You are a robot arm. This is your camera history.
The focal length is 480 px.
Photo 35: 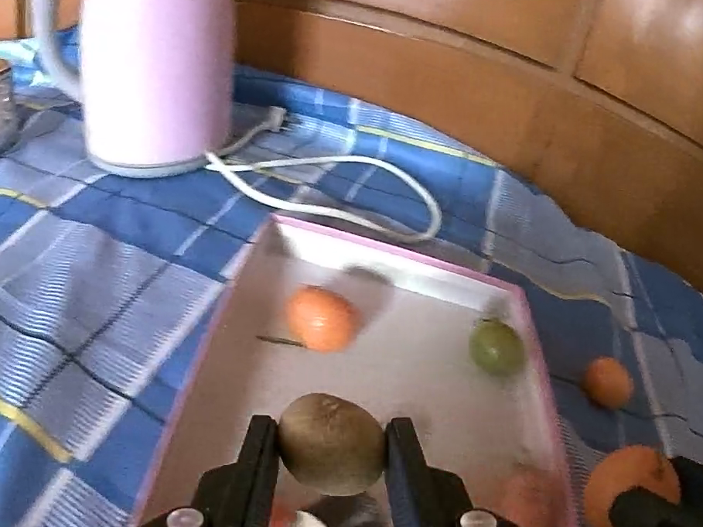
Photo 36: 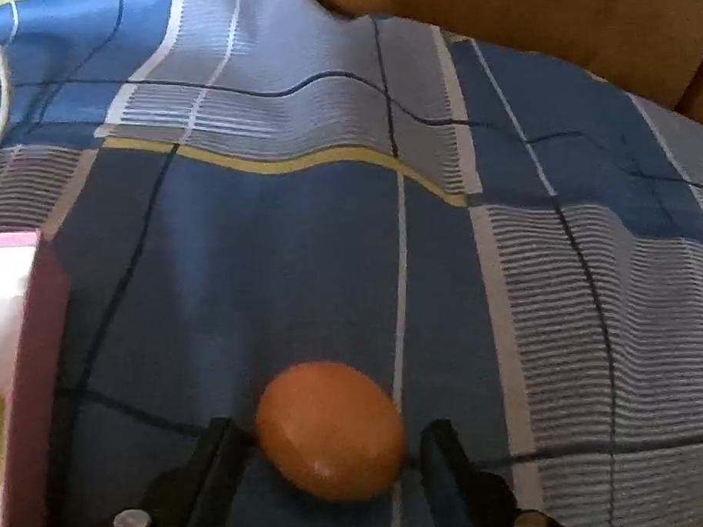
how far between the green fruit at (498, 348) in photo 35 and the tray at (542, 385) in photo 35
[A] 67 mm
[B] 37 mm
B
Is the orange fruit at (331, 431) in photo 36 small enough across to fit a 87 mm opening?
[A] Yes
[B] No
A
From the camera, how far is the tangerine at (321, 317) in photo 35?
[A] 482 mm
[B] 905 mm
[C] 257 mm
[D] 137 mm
C
